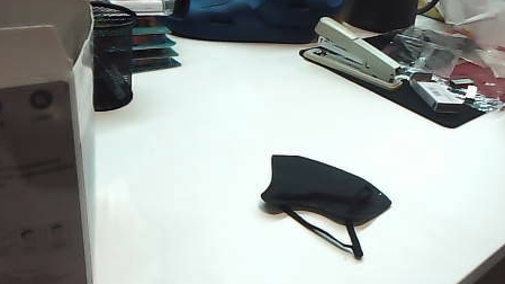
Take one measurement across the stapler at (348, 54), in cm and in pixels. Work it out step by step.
Actual span ≈ 14.8 cm
Endpoints: (319, 38), (400, 82)
Span in the image = √((400 - 319)² + (82 - 38)²) = 92 px
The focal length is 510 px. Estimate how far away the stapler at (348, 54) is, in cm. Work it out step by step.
Distance = focal length · actual span / span in the image = 510 · 14.8 / 92 = 82.0 cm
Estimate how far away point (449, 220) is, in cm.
49.0
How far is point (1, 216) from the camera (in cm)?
28.7
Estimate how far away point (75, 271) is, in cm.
32.5
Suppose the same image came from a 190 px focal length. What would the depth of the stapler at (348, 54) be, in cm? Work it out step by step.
Distance = focal length · actual span / span in the image = 190 · 14.8 / 92 = 30.6 cm
